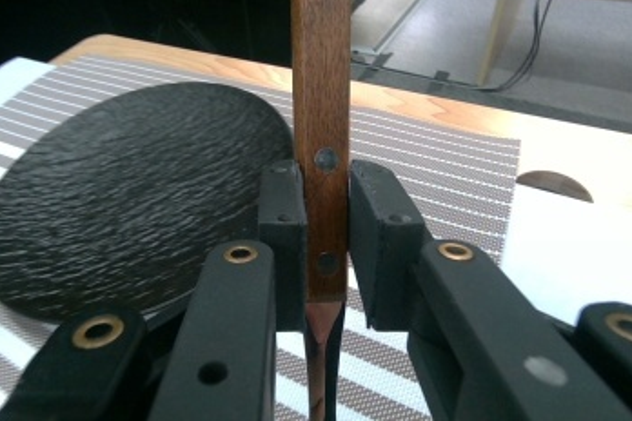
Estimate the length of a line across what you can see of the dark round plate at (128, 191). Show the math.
Real size ≈ 20.4 cm
Opposite edges: (10, 307), (251, 94)
Size in the image = √((251 - 10)² + (307 - 94)²) = 322 px
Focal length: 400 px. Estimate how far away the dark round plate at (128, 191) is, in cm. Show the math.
Distance = focal length · real size / size in the image = 400 · 20.4 / 322 = 25.3 cm
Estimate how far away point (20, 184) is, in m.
0.273
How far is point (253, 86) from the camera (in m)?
0.366
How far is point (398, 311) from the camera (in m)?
0.084
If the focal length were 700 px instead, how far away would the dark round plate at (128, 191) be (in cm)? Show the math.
Distance = focal length · real size / size in the image = 700 · 20.4 / 322 = 44.3 cm
